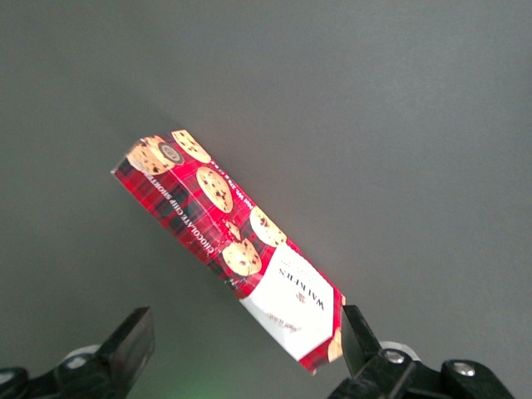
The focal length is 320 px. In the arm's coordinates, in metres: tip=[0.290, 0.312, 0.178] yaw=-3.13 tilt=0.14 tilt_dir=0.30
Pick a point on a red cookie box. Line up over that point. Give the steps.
Red cookie box: at (167, 170)
Where the gripper would land: (279, 219)
Offset right in the image: about -0.079 m
Offset up in the image: about 0.060 m
Image right, in the arm's axes = (cos(yaw), sin(yaw)) = (cos(-3.13), sin(-3.13)) = (-1.000, -0.012)
Image up, in the arm's axes = (-sin(yaw), cos(yaw)) = (0.012, -1.000)
Move = offset right * image right + offset up * image up = -0.079 * (-1.000, -0.012) + 0.060 * (0.012, -1.000) = (0.080, -0.059) m
Target = tip + move = (0.290, 0.312) + (0.080, -0.059) = (0.370, 0.253) m
Length of the move = sqrt(0.080^2 + (-0.059)^2) = 0.099 m
Lined up to begin with (within 0.02 m)? 0.099 >= 0.02, so no
